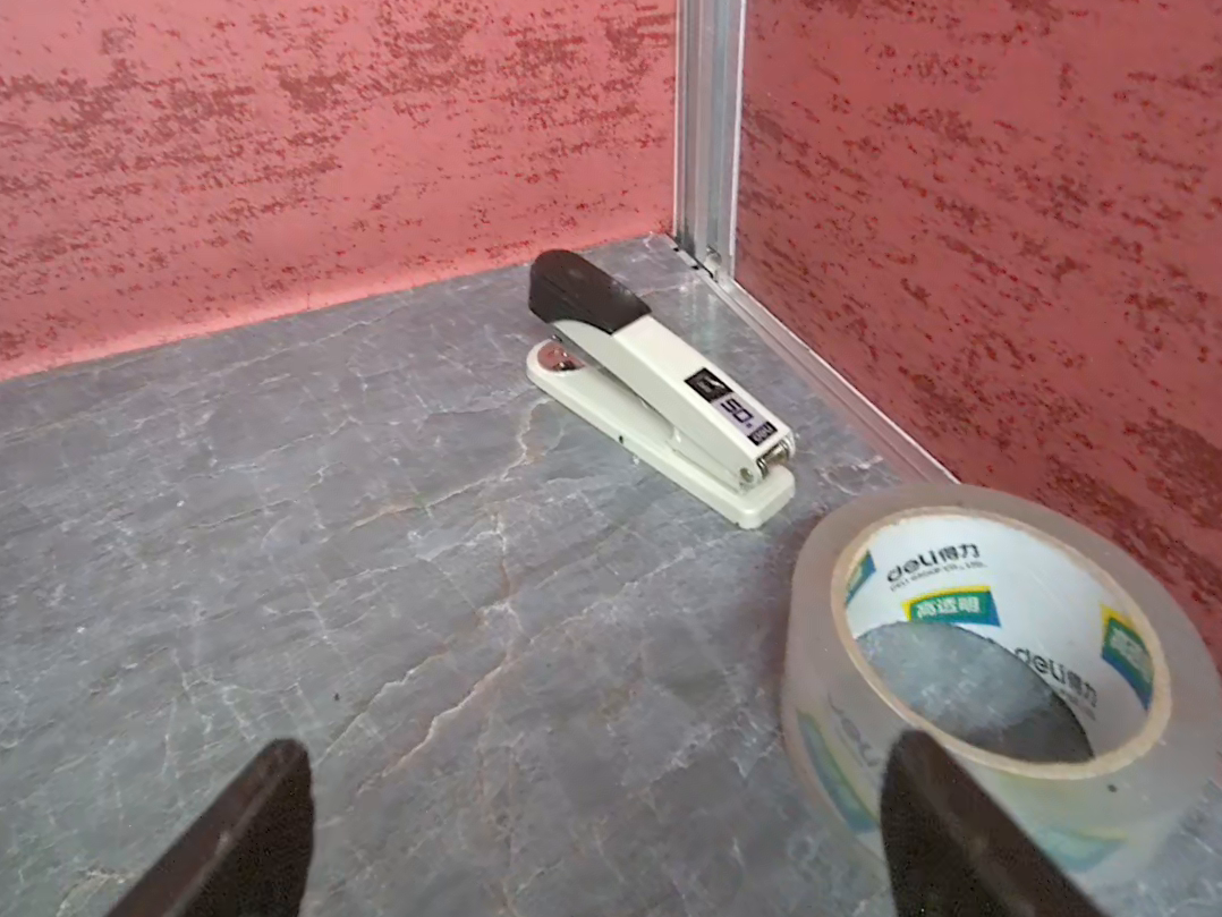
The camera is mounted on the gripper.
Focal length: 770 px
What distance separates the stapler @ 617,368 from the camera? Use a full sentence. Measured from the camera, the stapler @ 617,368 is 33.2cm away.
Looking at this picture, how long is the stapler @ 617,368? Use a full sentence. In the real world, the longest dimension of the stapler @ 617,368 is about 14.7cm.
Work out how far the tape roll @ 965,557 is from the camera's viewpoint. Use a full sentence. The tape roll @ 965,557 lies at roughly 24.2cm from the camera.
